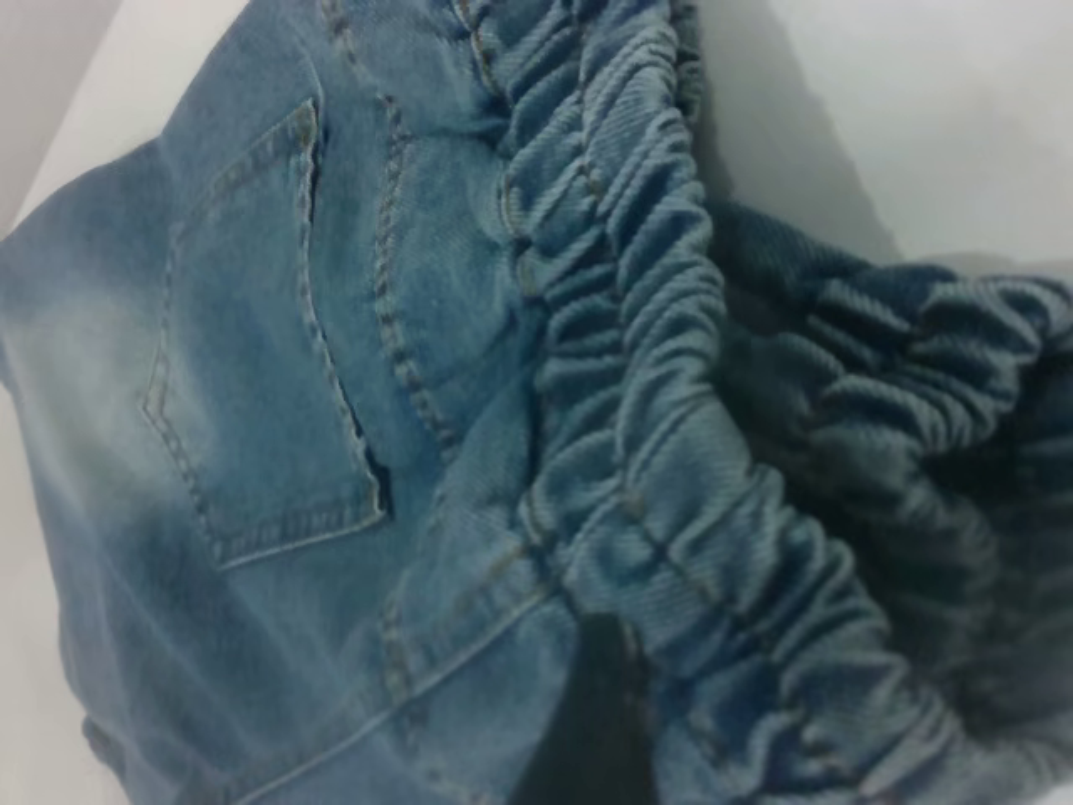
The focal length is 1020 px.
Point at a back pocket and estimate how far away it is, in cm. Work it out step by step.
Position in the image: (247, 406)
Opposite edges: (216, 178), (280, 551)
Apparent size = √((280 − 216)² + (551 − 178)²) = 378 px
Physical size ≈ 11.8 cm
Depth = focal length × physical size / apparent size = 1020 × 11.8 / 378 = 31.8 cm
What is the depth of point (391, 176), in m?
0.244
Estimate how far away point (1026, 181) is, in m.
0.157
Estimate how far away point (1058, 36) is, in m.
0.151
